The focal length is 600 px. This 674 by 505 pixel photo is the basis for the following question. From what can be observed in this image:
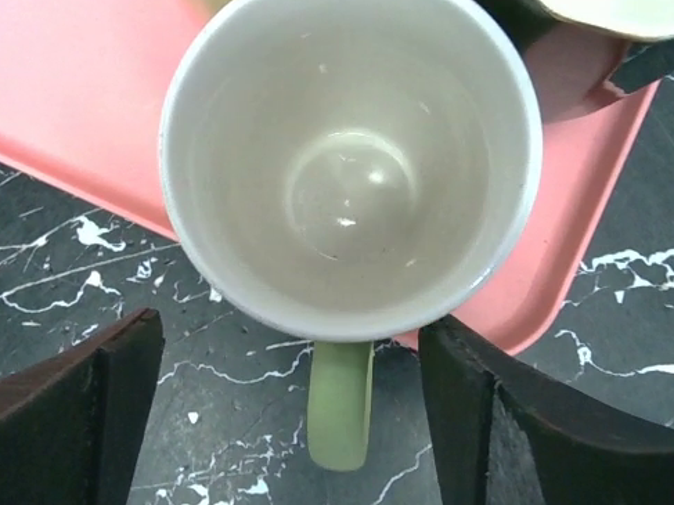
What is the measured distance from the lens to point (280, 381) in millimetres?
230

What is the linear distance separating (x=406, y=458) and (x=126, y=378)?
0.452 feet

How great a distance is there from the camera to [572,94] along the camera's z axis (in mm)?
158

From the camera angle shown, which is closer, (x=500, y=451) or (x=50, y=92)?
(x=500, y=451)

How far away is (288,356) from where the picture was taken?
23.0 cm

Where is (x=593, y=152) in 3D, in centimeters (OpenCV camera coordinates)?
(9.3, -3.6, 22.2)

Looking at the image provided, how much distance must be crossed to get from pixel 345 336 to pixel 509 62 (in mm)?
65

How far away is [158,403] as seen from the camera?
231 mm

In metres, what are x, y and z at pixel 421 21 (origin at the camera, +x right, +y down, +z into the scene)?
(0.019, -0.051, 0.133)

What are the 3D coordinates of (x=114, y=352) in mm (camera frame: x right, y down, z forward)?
(-42, 19, 112)

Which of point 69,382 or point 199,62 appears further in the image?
point 199,62

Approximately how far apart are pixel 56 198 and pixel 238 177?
0.127 m

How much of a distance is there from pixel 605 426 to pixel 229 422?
0.177 meters

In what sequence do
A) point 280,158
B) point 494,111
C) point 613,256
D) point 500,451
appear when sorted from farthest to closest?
point 613,256, point 280,158, point 494,111, point 500,451

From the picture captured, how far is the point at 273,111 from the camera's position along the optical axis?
0.480ft

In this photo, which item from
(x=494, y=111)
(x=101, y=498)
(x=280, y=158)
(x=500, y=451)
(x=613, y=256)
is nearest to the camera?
(x=500, y=451)

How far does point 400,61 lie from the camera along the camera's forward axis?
0.144m

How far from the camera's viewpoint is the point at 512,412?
83mm

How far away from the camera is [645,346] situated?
0.225 m

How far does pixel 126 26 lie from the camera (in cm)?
23.1

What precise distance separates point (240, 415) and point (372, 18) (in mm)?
156

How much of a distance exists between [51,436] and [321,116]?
0.101 meters

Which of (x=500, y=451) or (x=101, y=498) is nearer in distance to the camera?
(x=500, y=451)
